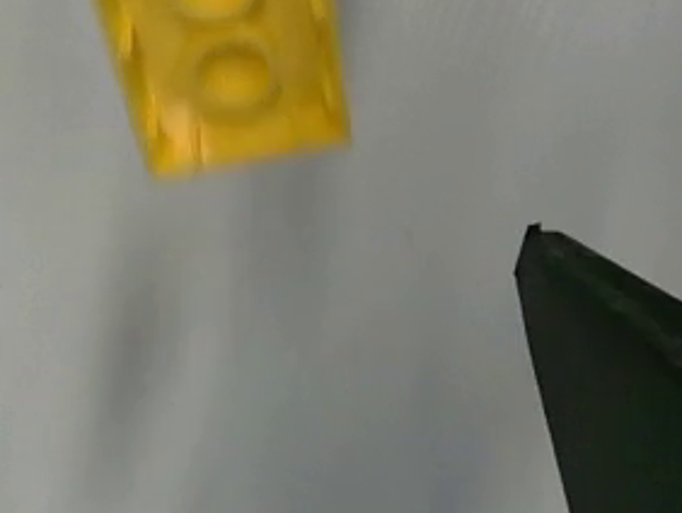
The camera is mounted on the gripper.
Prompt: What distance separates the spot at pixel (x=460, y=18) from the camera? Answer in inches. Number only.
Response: 11.3

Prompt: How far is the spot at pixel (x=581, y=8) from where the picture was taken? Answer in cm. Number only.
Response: 28.9

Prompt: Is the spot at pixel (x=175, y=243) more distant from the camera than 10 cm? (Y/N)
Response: Y.

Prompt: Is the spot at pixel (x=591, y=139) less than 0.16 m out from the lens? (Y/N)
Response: N.

